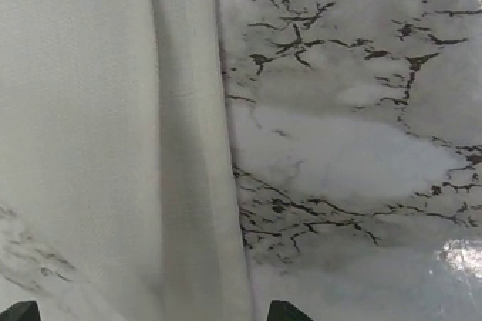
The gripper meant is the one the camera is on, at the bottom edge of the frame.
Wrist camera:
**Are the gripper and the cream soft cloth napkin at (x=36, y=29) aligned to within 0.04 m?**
no

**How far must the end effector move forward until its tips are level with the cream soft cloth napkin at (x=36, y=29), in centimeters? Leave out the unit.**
8.5

